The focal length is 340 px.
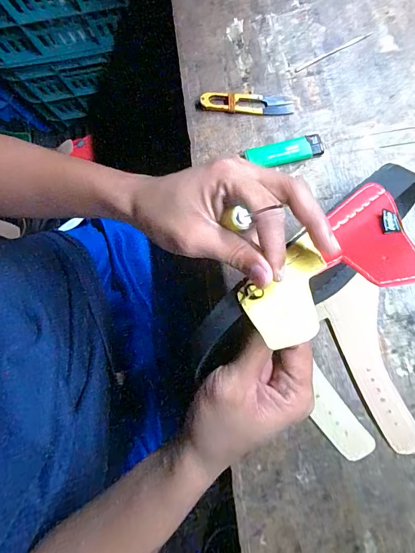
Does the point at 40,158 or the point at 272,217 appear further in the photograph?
the point at 40,158

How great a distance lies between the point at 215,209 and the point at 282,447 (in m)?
0.215

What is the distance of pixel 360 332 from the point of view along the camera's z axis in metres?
0.322

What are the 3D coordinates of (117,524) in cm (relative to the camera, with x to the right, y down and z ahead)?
(-6.3, 16.8, 31.3)

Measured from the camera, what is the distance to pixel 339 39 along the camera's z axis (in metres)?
0.333

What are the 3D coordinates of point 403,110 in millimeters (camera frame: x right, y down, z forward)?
(216, -185, 327)

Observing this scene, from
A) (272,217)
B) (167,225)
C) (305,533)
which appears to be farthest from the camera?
(305,533)

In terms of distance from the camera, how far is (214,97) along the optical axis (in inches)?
13.22

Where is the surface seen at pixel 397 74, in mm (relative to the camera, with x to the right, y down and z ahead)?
(217, -230, 327)

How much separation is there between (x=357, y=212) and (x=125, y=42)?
1.922ft

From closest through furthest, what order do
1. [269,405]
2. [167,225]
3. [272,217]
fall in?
1. [272,217]
2. [167,225]
3. [269,405]

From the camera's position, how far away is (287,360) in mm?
251

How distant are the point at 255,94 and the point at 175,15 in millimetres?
148

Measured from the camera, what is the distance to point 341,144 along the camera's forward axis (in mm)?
333

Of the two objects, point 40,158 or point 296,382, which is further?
point 40,158

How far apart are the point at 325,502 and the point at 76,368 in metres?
0.263

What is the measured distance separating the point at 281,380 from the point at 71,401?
0.772 feet

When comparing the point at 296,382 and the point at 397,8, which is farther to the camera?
the point at 397,8

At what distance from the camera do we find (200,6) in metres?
0.347

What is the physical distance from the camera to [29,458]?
0.366m

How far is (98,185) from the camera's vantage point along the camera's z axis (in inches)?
10.82

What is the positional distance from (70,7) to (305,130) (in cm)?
47.1

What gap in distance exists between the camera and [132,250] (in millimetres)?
471
